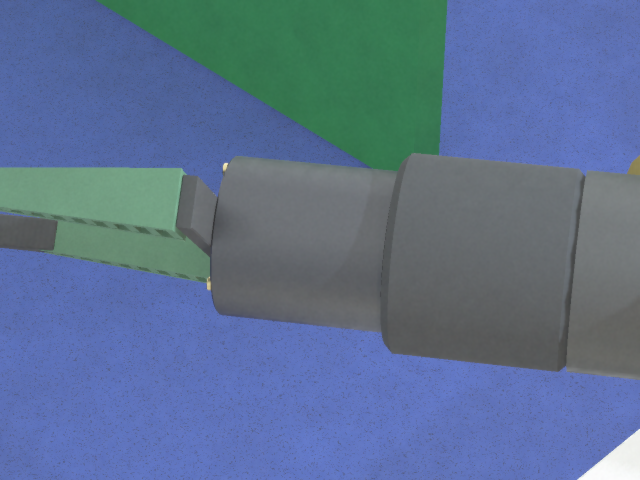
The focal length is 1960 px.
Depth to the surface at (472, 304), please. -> 0.68 m
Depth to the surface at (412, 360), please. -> 1.97 m
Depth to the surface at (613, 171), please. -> 2.21 m
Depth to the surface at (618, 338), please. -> 0.68 m
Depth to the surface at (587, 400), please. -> 1.93 m
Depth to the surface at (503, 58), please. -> 2.38 m
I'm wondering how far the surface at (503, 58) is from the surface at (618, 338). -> 1.72 m
